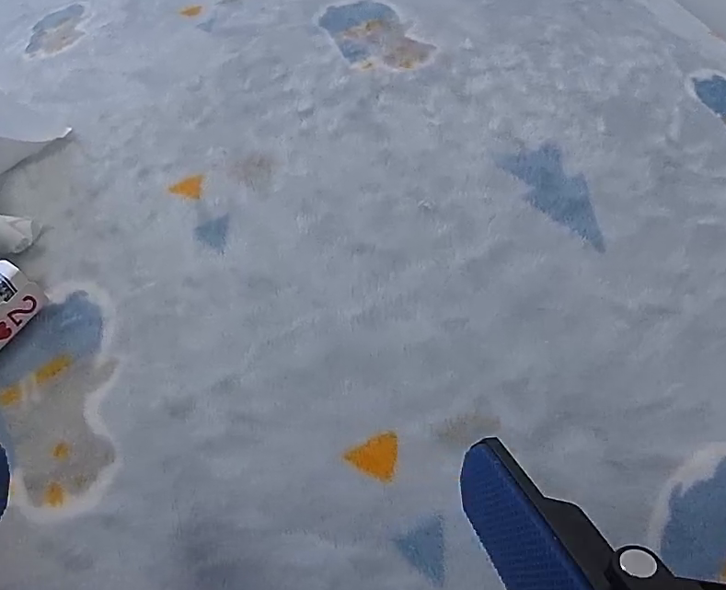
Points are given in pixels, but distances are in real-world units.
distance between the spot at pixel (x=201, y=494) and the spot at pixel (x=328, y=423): 4.2cm
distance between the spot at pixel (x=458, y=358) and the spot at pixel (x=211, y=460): 7.9cm
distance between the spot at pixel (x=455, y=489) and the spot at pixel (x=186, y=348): 9.5cm
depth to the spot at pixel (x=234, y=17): 30.8cm
